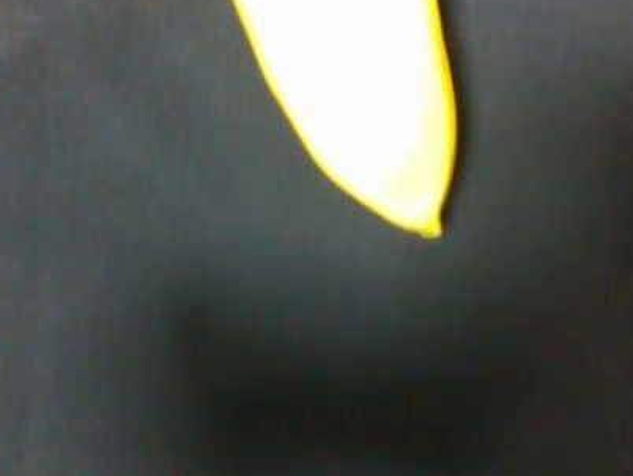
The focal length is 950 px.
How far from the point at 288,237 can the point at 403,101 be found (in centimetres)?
4.6

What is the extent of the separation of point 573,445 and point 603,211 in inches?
2.17

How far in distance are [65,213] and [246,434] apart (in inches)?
2.46

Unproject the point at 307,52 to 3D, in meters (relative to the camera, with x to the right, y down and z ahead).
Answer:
(-0.001, -0.031, 0.160)

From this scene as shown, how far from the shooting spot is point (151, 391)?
207 millimetres

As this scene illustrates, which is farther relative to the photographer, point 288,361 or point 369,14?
point 288,361

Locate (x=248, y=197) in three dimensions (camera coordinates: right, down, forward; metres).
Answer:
(-0.014, -0.008, 0.194)

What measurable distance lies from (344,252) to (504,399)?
5.0cm

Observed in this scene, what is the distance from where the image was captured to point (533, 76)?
0.622 ft

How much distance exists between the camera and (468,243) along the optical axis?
0.201 metres

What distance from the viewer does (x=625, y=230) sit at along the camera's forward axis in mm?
202

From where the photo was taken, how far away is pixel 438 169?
0.573ft

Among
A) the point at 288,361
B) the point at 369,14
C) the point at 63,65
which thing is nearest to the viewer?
the point at 369,14

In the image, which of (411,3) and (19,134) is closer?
(411,3)

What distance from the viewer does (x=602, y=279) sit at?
205 millimetres

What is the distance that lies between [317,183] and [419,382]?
0.051m

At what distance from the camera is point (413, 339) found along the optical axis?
20.7cm

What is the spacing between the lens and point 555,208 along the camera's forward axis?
0.654 ft

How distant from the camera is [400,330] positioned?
0.677 ft

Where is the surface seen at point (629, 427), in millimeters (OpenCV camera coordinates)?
(70, 42, 219)

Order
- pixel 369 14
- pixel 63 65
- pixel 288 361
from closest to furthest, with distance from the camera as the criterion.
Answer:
pixel 369 14 → pixel 63 65 → pixel 288 361

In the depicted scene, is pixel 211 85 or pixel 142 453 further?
pixel 142 453
